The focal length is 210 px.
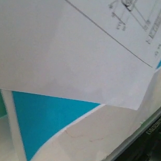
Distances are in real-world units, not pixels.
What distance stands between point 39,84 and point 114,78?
0.075 m

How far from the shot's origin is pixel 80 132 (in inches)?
6.13

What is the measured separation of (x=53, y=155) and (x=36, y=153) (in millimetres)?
21

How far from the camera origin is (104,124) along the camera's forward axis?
0.597 ft

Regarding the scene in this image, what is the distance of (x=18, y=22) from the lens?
0.267 ft

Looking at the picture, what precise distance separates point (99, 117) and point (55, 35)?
0.092 meters

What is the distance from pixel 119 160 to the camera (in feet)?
0.811

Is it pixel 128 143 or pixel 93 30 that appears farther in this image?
pixel 128 143

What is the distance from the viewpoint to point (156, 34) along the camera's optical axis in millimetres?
186

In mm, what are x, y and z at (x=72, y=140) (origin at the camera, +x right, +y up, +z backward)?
(-6, -45, -152)

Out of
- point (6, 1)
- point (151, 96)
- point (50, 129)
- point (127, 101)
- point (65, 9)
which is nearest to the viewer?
point (6, 1)

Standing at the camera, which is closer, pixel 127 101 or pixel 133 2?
pixel 133 2

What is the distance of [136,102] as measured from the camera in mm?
213

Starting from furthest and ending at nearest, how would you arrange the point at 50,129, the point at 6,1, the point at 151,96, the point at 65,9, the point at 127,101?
the point at 151,96, the point at 127,101, the point at 50,129, the point at 65,9, the point at 6,1

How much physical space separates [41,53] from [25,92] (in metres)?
0.020

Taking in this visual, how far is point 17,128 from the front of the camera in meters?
0.099

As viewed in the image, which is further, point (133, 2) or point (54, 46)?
point (133, 2)

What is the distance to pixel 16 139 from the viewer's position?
10.2 cm

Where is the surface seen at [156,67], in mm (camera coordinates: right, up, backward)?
(76, 12, -220)

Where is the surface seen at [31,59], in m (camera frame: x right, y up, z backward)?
(-0.022, 0.010, -0.093)

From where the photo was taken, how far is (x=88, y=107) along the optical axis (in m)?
0.147

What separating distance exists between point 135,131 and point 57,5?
0.687ft
